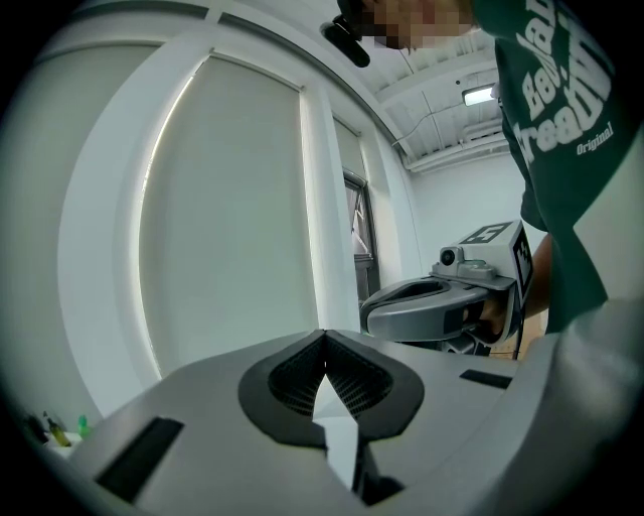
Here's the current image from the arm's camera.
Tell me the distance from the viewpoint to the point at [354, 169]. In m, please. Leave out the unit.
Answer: 1.261
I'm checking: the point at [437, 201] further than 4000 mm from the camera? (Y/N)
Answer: N
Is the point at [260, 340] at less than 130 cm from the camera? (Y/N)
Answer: Y
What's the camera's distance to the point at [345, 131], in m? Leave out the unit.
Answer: 1.247
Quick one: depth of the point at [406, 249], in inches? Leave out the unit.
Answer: 56.5
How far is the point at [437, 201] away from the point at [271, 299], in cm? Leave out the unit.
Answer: 273.5
